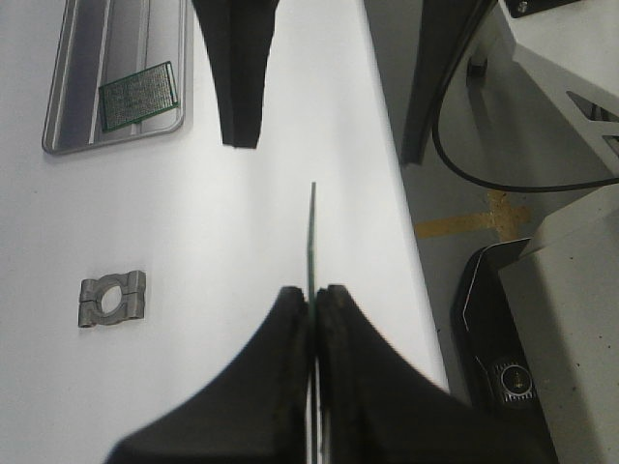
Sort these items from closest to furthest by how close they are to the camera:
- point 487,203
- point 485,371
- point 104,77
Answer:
point 104,77
point 485,371
point 487,203

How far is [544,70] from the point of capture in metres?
0.414

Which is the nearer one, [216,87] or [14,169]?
[216,87]

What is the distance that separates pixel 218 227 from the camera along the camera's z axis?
1.305 ft

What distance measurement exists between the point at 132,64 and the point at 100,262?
0.212 m

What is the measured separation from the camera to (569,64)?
400 mm

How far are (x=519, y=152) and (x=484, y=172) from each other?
0.323 ft

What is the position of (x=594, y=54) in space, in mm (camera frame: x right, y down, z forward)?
(237, -130, 399)

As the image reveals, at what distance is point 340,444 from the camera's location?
0.248 feet

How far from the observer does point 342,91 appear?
0.427m

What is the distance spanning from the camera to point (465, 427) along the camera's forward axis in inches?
2.42

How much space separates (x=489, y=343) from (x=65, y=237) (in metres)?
0.756

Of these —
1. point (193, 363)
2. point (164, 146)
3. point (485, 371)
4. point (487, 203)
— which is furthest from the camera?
point (487, 203)

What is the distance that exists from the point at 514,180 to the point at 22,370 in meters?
1.055

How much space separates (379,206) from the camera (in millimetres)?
375

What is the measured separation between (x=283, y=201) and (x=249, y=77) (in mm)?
219

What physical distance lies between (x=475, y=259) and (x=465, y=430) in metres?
1.001

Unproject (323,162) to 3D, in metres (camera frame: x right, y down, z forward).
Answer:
(0.011, -0.040, 0.402)

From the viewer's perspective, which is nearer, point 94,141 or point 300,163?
point 300,163

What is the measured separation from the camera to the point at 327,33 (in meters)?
0.458

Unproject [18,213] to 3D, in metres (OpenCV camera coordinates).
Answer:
(-0.272, 0.002, 0.447)

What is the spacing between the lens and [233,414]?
6.5cm
